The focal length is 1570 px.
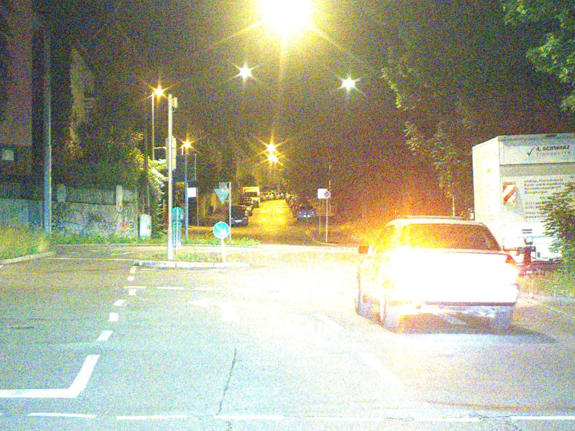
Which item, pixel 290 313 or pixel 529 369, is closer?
pixel 529 369

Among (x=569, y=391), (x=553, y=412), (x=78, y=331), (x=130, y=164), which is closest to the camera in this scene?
(x=553, y=412)

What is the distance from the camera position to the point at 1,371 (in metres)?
14.6

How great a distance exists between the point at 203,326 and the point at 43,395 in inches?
298

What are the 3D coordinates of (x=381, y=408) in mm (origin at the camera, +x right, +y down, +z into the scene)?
(734, 1497, 12215)

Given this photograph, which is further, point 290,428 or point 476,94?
point 476,94

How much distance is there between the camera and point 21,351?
16.6m

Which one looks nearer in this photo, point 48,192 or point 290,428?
point 290,428

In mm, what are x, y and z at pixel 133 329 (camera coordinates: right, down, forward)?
(-1878, 1391, 19198)

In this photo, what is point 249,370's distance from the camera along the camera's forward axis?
49.0ft

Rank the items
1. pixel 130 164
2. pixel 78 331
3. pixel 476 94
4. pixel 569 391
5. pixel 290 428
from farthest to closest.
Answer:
pixel 130 164, pixel 476 94, pixel 78 331, pixel 569 391, pixel 290 428

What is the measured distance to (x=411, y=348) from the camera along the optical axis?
17732 millimetres

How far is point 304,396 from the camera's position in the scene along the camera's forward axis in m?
12.9

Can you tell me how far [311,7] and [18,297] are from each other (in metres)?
25.7

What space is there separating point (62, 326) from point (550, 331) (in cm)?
632

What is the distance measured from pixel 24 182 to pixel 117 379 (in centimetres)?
5492

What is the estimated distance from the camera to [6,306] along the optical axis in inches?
912

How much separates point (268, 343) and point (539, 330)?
444 centimetres

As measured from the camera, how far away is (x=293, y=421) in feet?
37.2

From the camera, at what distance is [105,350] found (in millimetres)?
16770

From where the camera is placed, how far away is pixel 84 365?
15109mm

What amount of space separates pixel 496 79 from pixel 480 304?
79.6 ft

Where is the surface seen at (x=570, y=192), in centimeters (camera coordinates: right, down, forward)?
(568, -46, 3148)
